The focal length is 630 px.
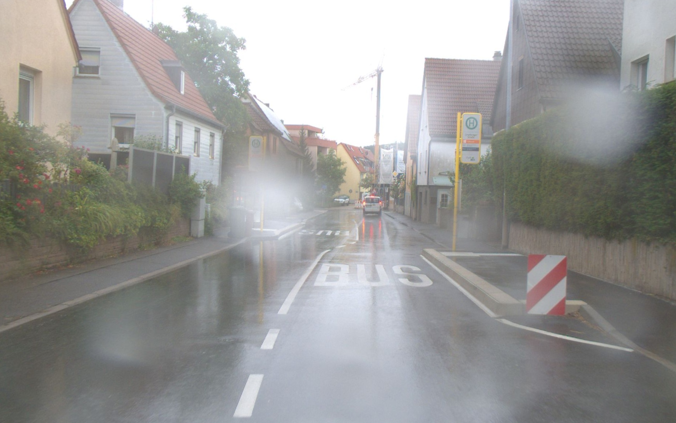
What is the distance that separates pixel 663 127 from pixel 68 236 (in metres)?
10.6

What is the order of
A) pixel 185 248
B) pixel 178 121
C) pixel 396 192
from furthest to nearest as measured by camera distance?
1. pixel 396 192
2. pixel 178 121
3. pixel 185 248

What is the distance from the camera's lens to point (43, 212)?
436 inches

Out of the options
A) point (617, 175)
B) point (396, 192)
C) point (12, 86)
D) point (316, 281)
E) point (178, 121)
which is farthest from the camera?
point (396, 192)

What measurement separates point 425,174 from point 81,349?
3070 cm

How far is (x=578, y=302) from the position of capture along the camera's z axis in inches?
317

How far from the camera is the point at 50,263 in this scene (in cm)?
1162

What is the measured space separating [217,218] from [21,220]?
1438 centimetres

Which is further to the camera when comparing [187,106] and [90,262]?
[187,106]

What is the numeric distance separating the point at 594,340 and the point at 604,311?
1.79 ft

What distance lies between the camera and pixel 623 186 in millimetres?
10214

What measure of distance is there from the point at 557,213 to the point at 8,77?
1209 centimetres

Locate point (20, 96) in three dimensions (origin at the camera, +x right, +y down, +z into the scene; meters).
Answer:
(-7.16, -2.47, 14.25)

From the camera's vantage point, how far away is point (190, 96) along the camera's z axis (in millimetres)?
31217

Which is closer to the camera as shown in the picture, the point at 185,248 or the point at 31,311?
the point at 31,311

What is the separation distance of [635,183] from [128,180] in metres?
12.4

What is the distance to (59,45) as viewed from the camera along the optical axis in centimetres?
1581

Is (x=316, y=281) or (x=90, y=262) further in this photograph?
(x=90, y=262)

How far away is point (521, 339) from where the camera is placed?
806 cm

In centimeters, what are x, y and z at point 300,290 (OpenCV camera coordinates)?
(-63, 129, 1073)

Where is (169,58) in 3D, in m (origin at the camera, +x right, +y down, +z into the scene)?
(-8.52, -7.34, 31.69)

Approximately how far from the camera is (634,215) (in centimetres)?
1010

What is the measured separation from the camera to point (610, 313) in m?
7.82
